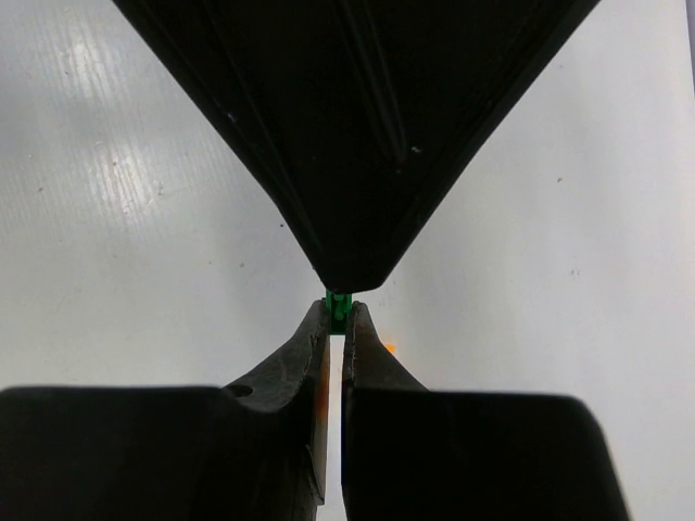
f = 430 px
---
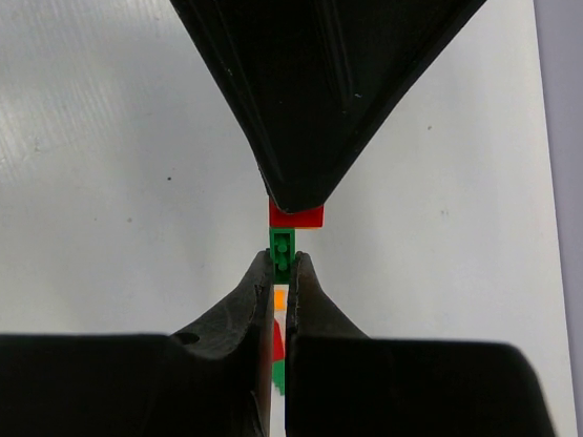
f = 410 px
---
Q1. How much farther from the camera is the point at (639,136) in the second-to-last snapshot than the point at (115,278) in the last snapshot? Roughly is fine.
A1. 63 mm

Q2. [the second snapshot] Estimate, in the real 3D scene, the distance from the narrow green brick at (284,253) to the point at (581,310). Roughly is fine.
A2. around 471 mm

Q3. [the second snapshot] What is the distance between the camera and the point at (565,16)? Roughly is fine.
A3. around 376 mm

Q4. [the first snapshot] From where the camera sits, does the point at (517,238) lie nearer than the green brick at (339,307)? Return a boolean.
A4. false

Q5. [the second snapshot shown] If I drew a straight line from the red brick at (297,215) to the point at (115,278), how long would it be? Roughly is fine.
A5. around 232 mm

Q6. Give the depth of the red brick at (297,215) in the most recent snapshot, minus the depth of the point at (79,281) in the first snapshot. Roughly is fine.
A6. -176 mm

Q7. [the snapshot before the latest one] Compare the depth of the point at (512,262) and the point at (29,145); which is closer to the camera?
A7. the point at (29,145)

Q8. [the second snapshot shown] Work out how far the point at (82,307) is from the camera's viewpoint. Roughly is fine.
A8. around 301 mm

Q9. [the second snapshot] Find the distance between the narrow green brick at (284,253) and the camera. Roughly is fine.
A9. around 133 mm

